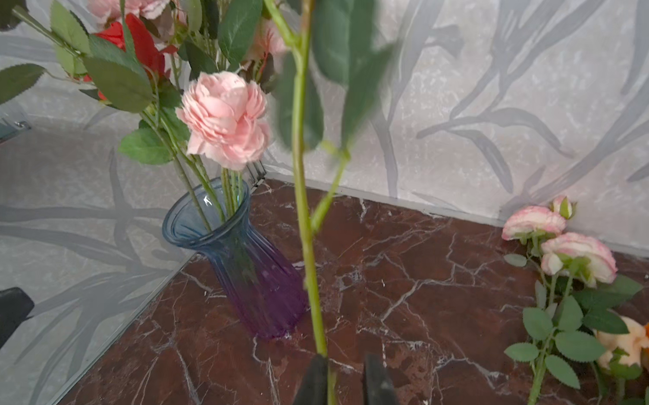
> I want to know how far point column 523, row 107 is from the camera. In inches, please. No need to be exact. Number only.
15
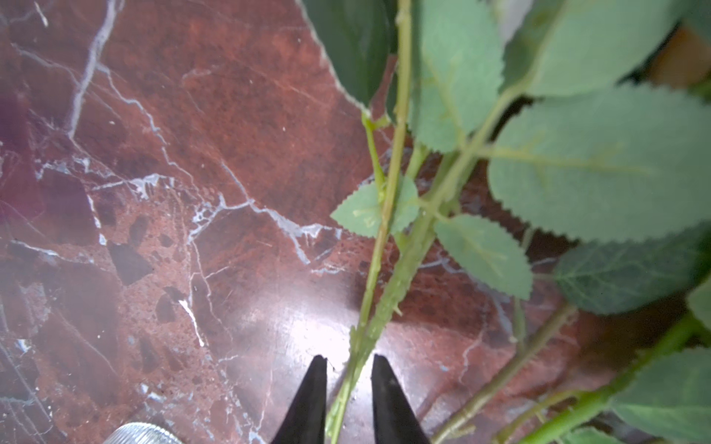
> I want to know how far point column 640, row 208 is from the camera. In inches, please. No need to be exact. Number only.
2
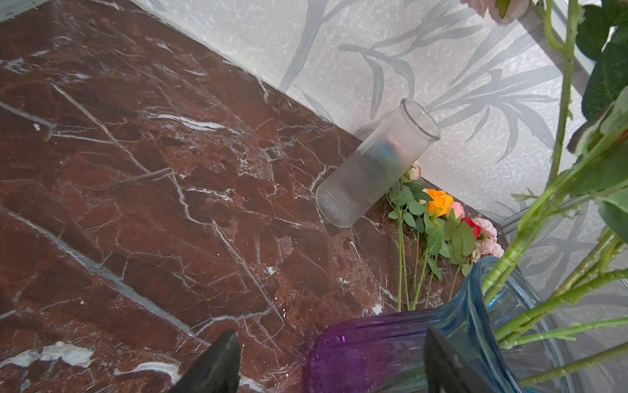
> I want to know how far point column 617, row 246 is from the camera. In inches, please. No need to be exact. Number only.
6
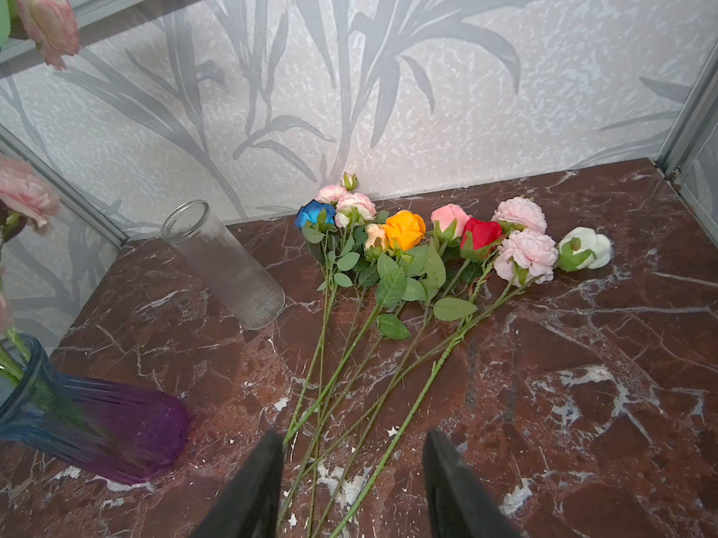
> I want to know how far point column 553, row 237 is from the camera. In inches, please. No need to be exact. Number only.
18
